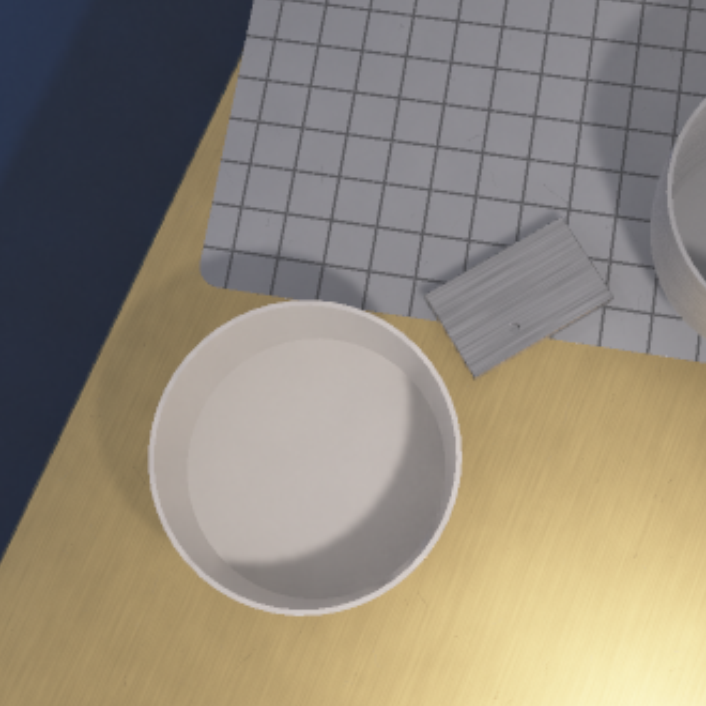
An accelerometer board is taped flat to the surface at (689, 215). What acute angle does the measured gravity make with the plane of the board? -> ~90 deg
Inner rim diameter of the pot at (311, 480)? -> ~13.6 cm
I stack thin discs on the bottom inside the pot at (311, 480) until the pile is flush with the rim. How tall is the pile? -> ~5.7 cm
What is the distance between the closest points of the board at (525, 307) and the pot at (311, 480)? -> ~2.2 cm
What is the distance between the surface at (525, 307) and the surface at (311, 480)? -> ~13.7 cm
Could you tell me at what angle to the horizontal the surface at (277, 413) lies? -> ~0 deg
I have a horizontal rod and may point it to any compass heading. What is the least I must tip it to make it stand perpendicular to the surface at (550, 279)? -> ~90 deg
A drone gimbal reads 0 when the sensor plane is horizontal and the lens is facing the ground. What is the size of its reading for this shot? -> ~11 deg
